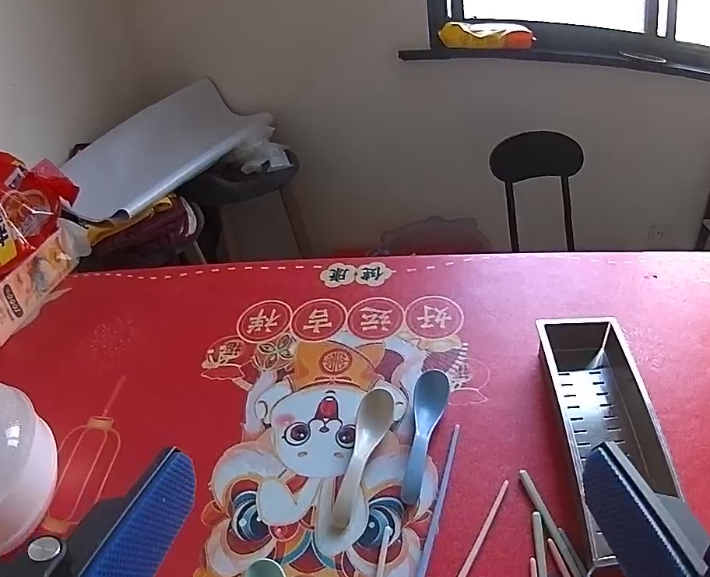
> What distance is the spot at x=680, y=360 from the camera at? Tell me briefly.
Estimated at 470 mm.
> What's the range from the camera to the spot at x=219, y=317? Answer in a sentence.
I'd estimate 637 mm.
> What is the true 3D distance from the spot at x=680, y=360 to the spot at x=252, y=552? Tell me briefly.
Around 509 mm.
